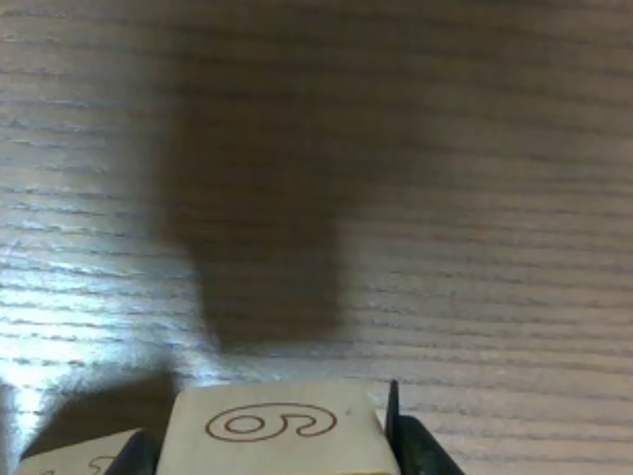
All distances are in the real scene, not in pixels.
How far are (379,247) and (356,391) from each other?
0.138ft

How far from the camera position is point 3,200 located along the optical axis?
122mm

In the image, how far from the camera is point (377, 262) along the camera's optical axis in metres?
0.136

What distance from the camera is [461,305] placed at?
141 mm

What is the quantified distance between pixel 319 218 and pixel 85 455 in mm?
65

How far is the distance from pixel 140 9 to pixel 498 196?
0.078 meters

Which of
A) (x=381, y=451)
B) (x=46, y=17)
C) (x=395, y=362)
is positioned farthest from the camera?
(x=395, y=362)

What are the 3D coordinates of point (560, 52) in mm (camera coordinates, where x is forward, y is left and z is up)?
(135, -48, 36)

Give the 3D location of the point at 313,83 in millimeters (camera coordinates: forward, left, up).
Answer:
(128, 1, 29)

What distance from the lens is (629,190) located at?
143mm

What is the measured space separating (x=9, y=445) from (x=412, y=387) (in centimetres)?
8.4

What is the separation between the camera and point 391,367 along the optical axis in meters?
0.141

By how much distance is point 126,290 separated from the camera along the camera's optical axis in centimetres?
12.9

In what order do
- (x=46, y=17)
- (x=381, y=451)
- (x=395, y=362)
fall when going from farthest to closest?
1. (x=395, y=362)
2. (x=46, y=17)
3. (x=381, y=451)

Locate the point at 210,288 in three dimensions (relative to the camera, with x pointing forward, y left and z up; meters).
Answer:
(0.131, 0.021, -0.010)

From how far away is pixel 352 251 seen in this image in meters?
0.135

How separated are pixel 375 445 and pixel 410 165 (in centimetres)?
6.3

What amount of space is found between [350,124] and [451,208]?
0.027 m

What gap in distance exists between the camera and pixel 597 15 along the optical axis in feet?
0.443

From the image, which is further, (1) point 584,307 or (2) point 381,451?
(1) point 584,307

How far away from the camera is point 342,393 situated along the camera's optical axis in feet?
0.328

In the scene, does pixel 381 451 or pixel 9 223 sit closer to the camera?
pixel 381 451

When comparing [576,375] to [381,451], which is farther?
[576,375]
